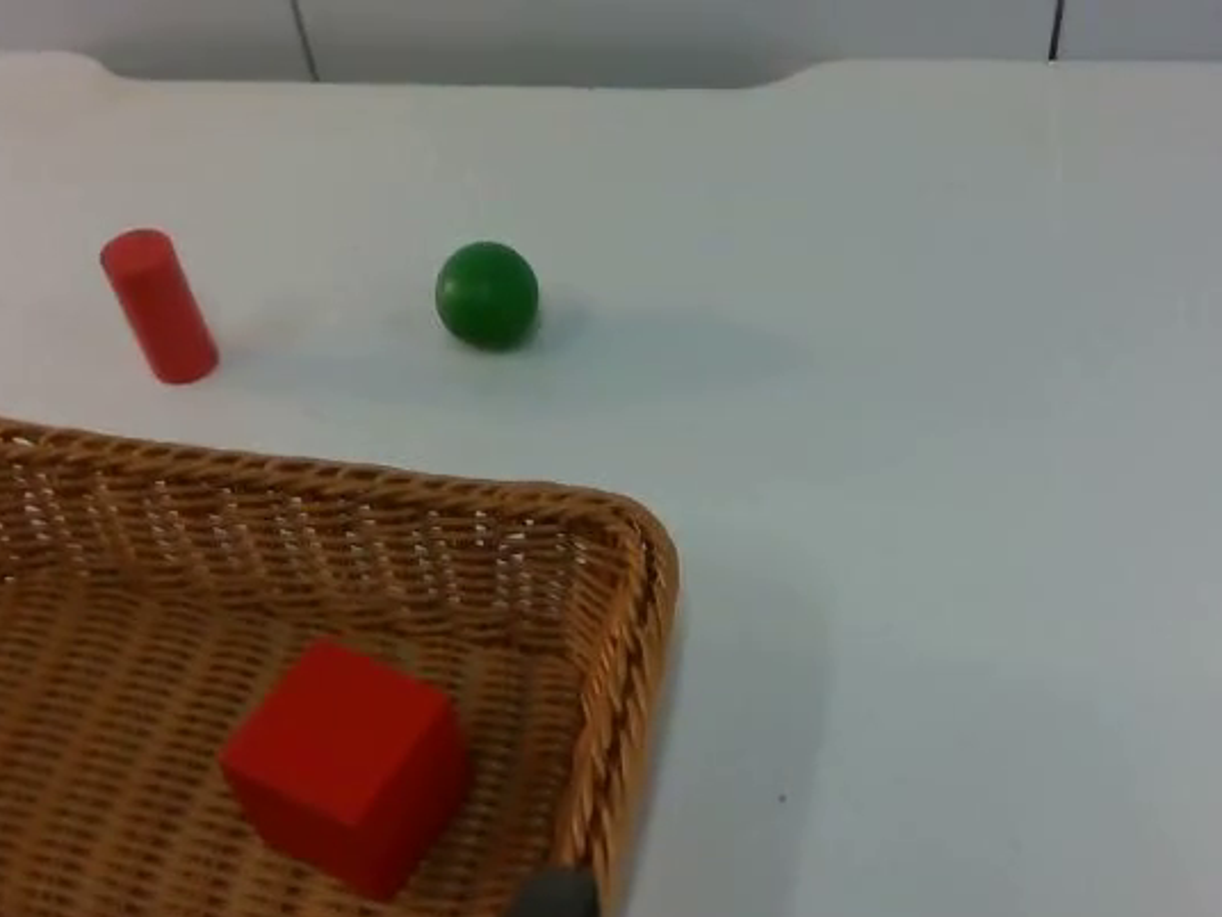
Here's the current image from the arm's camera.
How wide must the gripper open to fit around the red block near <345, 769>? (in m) Approx. 0.066 metres.
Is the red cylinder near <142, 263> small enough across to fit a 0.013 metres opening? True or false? False.
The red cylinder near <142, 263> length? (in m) Approx. 0.064 metres.
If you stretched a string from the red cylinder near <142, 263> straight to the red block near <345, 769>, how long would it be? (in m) Approx. 0.279 metres.
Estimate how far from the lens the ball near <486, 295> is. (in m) Approx. 0.575 metres.
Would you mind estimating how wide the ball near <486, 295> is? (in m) Approx. 0.042 metres.
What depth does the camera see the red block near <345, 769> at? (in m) Approx. 0.384 metres.
